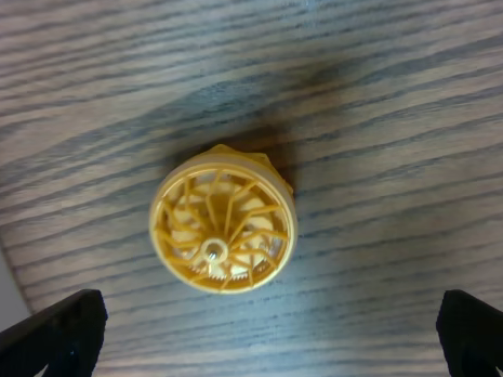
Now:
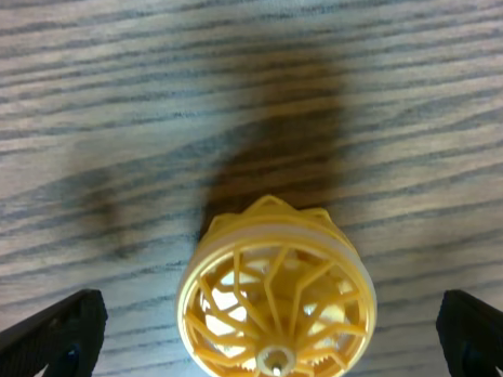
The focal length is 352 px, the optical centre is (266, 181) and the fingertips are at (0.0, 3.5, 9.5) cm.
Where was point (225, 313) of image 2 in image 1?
[184, 226]
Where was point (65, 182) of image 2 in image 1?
[70, 142]
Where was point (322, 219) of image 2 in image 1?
[262, 159]
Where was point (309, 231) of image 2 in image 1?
[240, 161]
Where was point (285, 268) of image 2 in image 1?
[220, 189]
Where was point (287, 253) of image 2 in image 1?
[221, 176]
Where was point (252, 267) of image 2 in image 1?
[199, 189]
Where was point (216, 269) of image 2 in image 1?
[175, 192]
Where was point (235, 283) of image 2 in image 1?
[186, 202]
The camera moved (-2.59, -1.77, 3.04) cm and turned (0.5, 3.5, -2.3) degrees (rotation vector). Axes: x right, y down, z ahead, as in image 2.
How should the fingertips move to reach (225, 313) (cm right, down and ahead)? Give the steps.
In image 1: (184, 226)
Lens distortion: small
Corrected for the turn = (184, 226) rotated by (-0.5, -3.5, 2.3) degrees = (159, 226)
Parallax in y = 226 - 313 = -87 px
Pixels from centre = 226 - 181 = 45 px
Depth = (focal length * move down - pixels from centre * move ahead) / parallax = (352 * (-1.77) - 45 * 3.04) / (-87) = (-623.04 - 136.8) / (-87) = -759.84 / (-87) = 8.7 cm
Right of the camera = (x - centre x) * depth / focal length = (225 - 266) * 8.7 / 352 = -1.0 cm
Down from the camera = (y - centre y) * depth / focal length = (313 - 181) * 8.7 / 352 = 3.3 cm
Offset = (right, down, depth) - fingertips = (-1.0, 3.3, 8.7) - (0.0, 3.5, 9.5) = (-1.0, -0.2, -0.8) cm
Between the fingers? yes
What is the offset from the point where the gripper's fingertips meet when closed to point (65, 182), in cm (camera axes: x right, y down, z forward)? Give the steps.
In image 1: (70, 142)
Lens distortion: small
Corrected for the turn = (70, 142) rotated by (-0.5, -3.5, 2.3) degrees = (43, 135)
Parallax in y = 135 - 182 = -47 px
Pixels from centre = 135 - 181 = -46 px
Depth = (focal length * move down - pixels from centre * move ahead) / parallax = (352 * (-1.77) - (-46) * 3.04) / (-47) = (-623.04 - (-139.84)) / (-47) = -483.2 / (-47) = 10.3 cm
Right of the camera = (x - centre x) * depth / focal length = (65 - 266) * 10.3 / 352 = -5.9 cm
Down from the camera = (y - centre y) * depth / focal length = (182 - 181) * 10.3 / 352 = 0.0 cm
Offset = (right, down, depth) - fingertips = (-5.9, 0.0, 10.3) - (0.0, 3.5, 9.5) = (-5.9, -3.5, 0.8) cm
Between the fingers? no
